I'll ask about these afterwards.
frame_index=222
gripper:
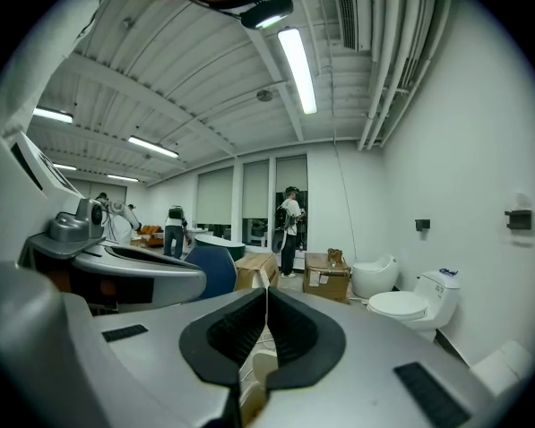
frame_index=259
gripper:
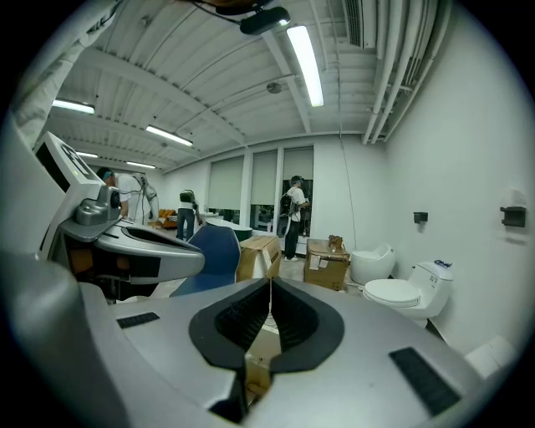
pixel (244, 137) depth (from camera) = 10.1 ft.
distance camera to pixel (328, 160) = 8.3 ft.
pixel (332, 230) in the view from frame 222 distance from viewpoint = 8.2 ft.
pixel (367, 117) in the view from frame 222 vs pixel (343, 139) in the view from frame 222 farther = Pixel (343, 139) in the view from frame 222.
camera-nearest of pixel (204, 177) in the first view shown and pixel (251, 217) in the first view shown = Pixel (251, 217) in the first view shown.
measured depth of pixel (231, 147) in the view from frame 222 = 10.5 ft.
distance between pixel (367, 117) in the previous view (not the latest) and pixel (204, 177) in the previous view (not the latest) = 14.5 ft.
